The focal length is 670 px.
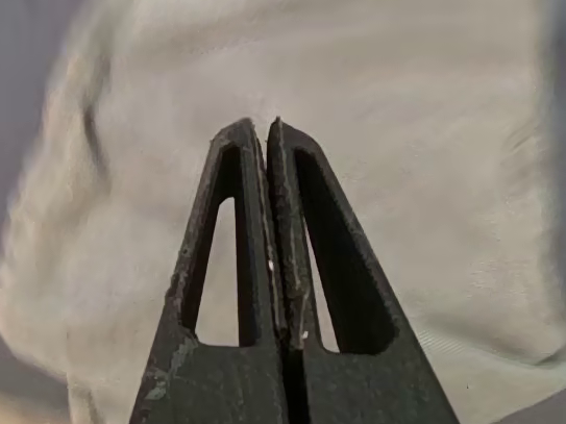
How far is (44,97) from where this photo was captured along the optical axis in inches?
16.79

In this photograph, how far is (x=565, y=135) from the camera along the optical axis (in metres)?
0.397

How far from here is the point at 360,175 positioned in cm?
32.4

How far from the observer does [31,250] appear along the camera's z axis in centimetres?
36.5

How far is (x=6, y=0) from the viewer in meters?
0.441

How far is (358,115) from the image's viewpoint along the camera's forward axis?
32.9cm
